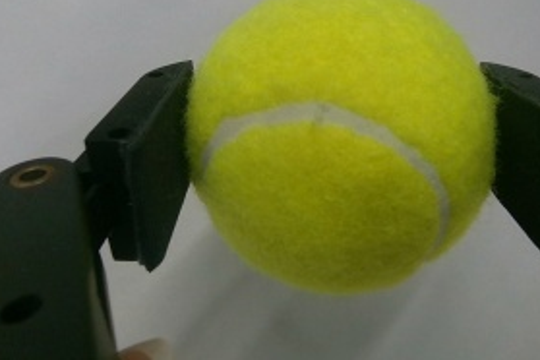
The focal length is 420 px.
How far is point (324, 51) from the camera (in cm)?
7.8
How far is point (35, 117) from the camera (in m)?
0.161
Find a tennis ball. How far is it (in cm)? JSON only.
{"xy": [343, 115], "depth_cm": 7.5}
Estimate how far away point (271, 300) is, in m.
0.142
